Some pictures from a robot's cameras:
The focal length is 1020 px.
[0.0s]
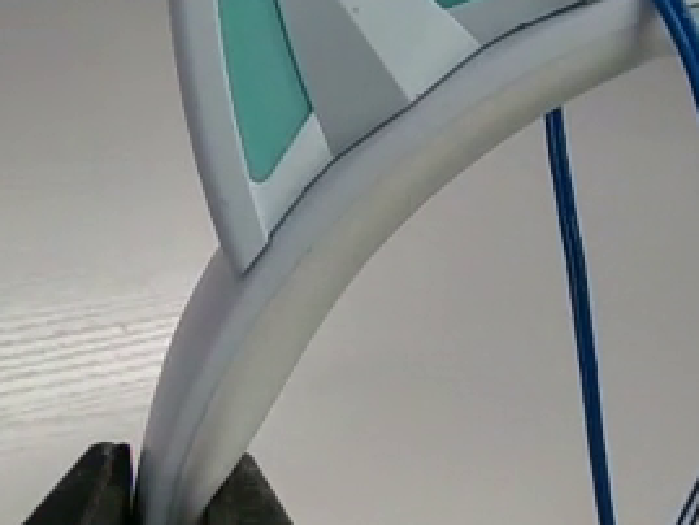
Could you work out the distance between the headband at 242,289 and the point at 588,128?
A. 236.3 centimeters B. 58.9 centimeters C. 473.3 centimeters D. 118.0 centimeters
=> B.
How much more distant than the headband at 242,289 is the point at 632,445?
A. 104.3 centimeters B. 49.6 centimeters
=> B.
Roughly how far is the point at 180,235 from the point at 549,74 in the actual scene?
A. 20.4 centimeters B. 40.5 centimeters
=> B.
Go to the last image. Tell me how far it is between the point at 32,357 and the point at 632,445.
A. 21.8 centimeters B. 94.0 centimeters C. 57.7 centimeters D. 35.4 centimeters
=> D.
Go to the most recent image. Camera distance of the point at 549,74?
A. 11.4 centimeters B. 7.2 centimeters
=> A.
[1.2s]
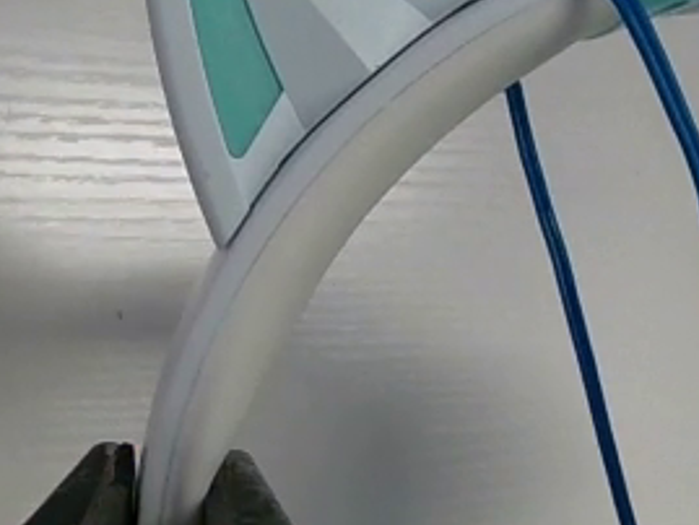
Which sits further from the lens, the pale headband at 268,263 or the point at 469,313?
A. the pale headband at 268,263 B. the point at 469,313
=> B.
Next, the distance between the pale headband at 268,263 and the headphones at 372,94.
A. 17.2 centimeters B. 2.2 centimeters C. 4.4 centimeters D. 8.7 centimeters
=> B.
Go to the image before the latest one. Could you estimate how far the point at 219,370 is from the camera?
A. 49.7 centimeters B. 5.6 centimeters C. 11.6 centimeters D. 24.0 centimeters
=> C.
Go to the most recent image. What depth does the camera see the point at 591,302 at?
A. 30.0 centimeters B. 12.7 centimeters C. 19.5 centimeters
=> A.
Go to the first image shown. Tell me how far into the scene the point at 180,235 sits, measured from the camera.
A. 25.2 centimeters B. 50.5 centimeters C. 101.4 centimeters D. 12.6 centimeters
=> B.
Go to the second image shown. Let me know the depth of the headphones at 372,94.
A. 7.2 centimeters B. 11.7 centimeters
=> B.
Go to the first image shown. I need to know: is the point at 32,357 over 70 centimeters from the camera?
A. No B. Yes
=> A.
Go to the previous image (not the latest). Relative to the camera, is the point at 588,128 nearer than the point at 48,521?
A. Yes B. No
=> B.
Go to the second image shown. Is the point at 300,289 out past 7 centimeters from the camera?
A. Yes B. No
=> A.
